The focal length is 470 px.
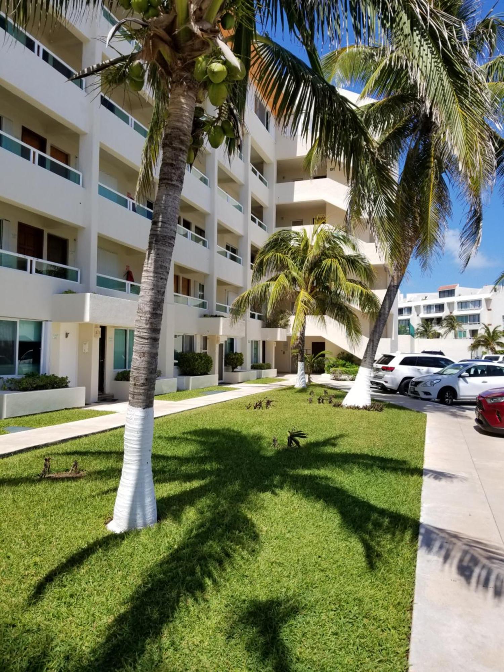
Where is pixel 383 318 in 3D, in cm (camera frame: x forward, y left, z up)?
(1393, -389, 52)

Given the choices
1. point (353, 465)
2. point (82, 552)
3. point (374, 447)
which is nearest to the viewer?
point (82, 552)

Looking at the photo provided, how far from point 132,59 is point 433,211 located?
8.96 meters

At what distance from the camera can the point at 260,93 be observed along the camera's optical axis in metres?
6.92

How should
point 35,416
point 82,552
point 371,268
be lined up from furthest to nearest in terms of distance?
point 371,268 → point 35,416 → point 82,552

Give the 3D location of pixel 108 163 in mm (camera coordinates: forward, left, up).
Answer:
(17125, 5206, 6256)

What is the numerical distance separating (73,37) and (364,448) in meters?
15.0

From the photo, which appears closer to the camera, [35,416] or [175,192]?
[175,192]

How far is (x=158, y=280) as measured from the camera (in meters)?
4.78

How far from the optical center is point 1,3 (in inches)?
197

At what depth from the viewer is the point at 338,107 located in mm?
6090

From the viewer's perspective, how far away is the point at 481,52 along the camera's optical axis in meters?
11.5

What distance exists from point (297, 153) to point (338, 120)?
27.6 meters

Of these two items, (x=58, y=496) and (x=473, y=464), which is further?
(x=473, y=464)

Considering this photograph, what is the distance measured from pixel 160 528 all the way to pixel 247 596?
150 centimetres

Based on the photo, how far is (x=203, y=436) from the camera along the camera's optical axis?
938 centimetres

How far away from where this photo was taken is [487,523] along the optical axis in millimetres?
5324

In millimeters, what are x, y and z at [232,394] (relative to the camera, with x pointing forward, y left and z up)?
(18078, 767, -2262)

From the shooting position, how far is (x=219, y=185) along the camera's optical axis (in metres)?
27.6

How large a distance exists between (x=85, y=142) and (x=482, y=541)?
14756 millimetres

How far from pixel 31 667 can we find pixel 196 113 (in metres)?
5.95

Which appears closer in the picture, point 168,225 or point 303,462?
point 168,225

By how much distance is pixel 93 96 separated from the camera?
1484cm
